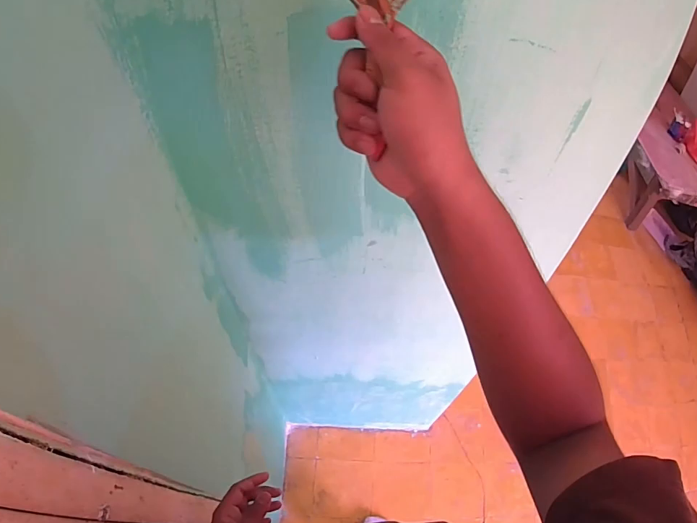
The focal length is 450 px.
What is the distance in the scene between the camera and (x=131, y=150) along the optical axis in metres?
0.366

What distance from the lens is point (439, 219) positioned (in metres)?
0.268

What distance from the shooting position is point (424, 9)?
1.051 ft

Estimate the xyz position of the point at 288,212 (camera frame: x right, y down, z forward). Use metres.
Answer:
(-0.072, -0.061, 0.542)

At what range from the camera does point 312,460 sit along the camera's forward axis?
140.6 cm

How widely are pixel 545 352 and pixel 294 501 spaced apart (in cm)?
130.9

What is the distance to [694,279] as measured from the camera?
1810 mm

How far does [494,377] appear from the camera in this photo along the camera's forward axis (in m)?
0.311

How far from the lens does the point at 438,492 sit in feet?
4.491

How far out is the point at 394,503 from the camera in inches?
52.89

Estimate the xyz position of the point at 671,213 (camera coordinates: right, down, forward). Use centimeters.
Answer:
(213.4, -41.0, 234.6)

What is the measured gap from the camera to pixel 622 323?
178.0 cm

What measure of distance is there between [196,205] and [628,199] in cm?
230.7

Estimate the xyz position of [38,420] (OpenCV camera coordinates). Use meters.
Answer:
(-0.198, 0.096, 0.220)
